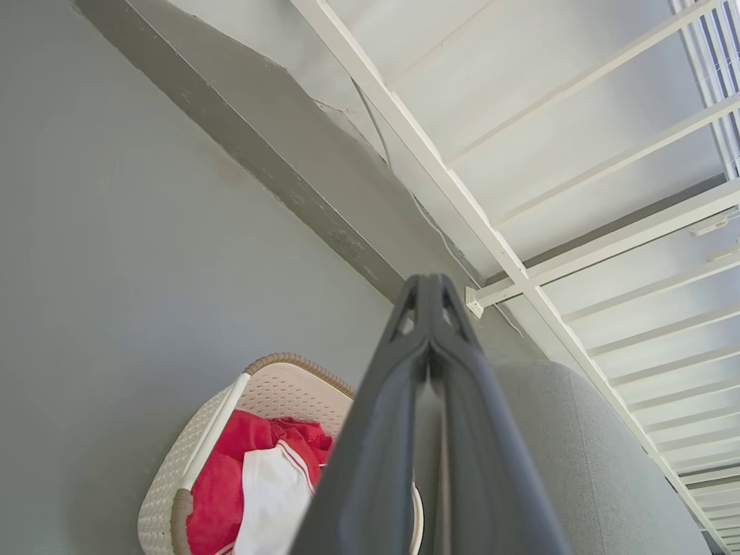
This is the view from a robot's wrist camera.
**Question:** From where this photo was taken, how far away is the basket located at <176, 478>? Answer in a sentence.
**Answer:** From where the picture was taken, the basket located at <176, 478> is about 333 mm away.

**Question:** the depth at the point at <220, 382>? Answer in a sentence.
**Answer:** The z-distance from the camera to the point at <220, 382> is 496 mm.

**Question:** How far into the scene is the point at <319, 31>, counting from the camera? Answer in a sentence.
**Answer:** In this image, the depth of the point at <319, 31> is roughly 610 mm.

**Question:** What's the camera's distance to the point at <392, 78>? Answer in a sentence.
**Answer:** The point at <392, 78> has a depth from the camera of 650 mm.

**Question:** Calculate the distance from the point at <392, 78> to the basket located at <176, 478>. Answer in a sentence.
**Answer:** Going straight from the point at <392, 78> to the basket located at <176, 478> covers 642 mm.

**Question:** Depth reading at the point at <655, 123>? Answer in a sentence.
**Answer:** From where the picture was taken, the point at <655, 123> is about 793 mm away.

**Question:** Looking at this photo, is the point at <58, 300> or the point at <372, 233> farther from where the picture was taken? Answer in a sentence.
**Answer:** Of the point at <58, 300> and the point at <372, 233>, the one with the larger depth is the point at <372, 233>.

